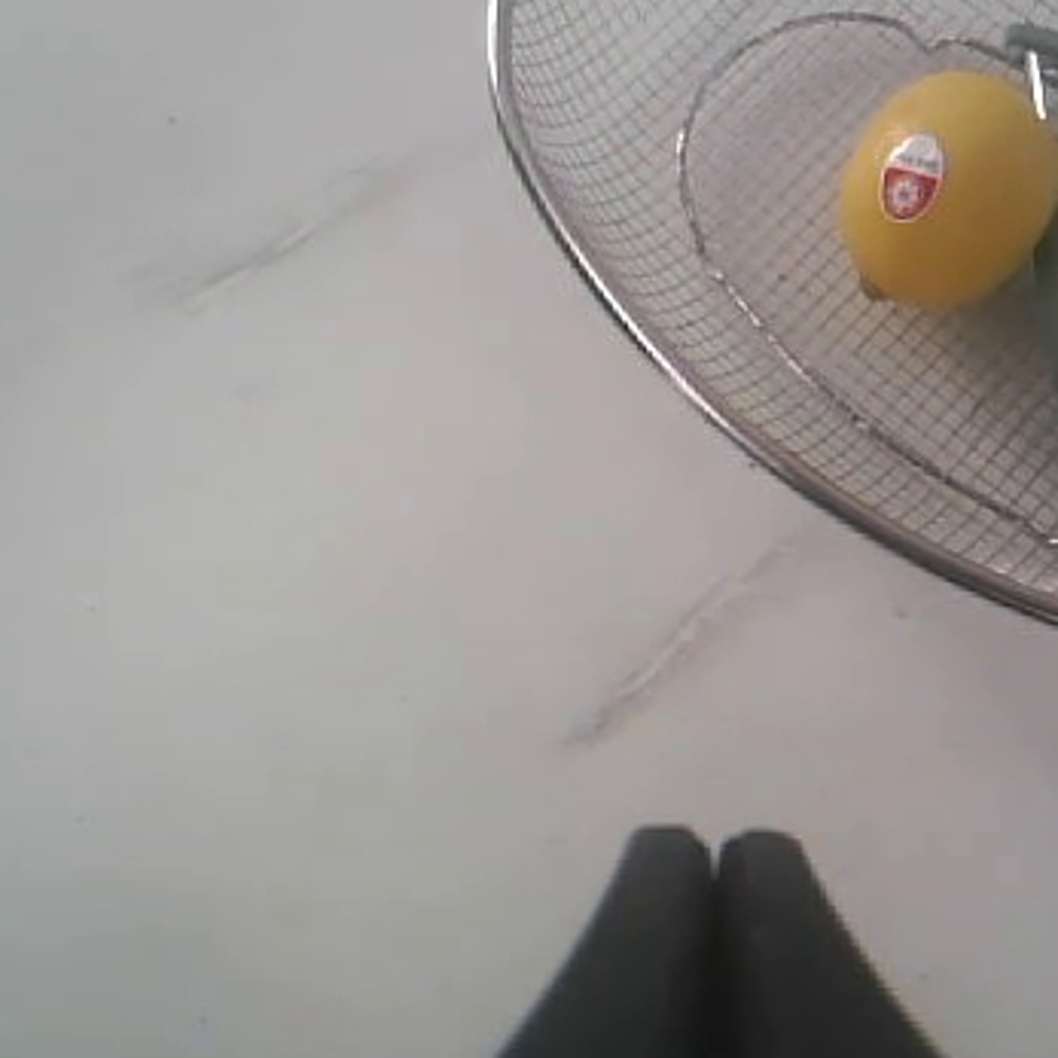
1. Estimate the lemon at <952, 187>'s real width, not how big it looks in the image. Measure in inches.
2.2 inches
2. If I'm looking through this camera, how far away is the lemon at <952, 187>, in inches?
15.6 inches
